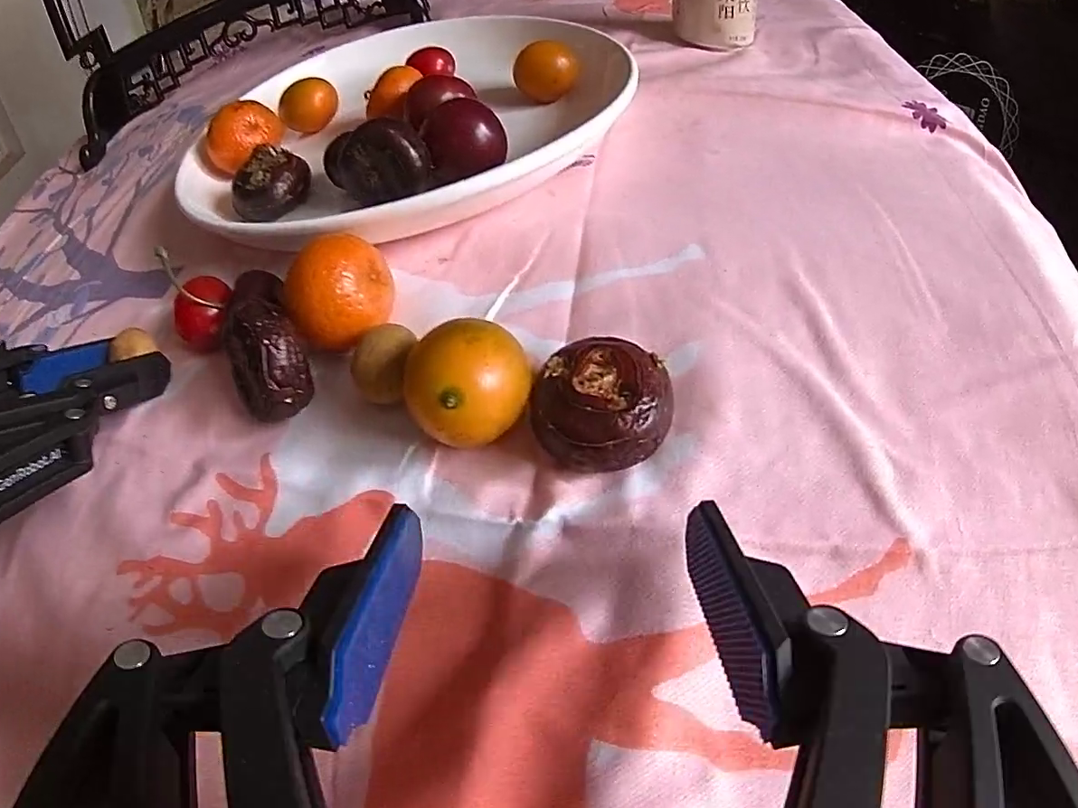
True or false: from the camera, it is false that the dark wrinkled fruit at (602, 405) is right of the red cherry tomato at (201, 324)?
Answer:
False.
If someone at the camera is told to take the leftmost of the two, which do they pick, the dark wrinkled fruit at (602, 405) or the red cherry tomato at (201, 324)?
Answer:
The red cherry tomato.
